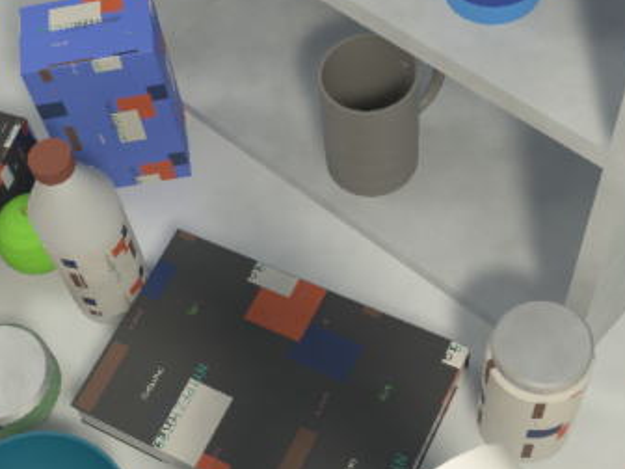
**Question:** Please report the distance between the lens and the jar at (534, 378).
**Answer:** around 708 millimeters

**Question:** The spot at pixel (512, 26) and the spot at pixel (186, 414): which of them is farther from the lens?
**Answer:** the spot at pixel (186, 414)

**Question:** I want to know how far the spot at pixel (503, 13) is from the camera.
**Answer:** around 656 millimeters

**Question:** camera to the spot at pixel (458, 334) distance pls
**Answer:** around 878 millimeters

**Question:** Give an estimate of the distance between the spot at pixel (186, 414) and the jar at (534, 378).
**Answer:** around 255 millimeters

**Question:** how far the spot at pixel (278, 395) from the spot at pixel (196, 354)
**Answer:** around 70 millimeters

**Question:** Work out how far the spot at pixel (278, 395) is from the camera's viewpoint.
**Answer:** around 826 millimeters

